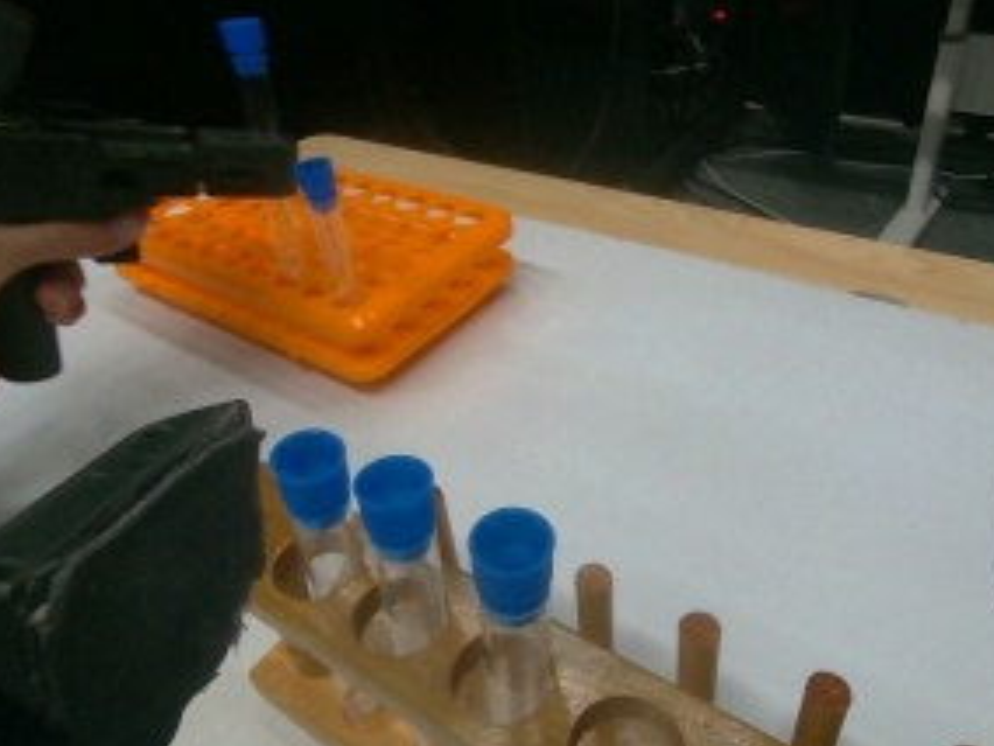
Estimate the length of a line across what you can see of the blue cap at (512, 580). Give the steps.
Real size ≈ 2.1 cm
Opposite edges: (512, 509), (512, 621)
Apparent size = 621 - 509 = 112 px
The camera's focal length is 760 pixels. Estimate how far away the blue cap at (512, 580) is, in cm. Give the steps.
Depth = focal length · real size / apparent size = 760 · 2.1 / 112 = 14.2 cm
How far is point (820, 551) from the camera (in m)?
0.284
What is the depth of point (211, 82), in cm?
134.6
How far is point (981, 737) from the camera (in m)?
0.226
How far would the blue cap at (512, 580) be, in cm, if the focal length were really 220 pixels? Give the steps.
Depth = focal length · real size / apparent size = 220 · 2.1 / 112 = 4.1 cm
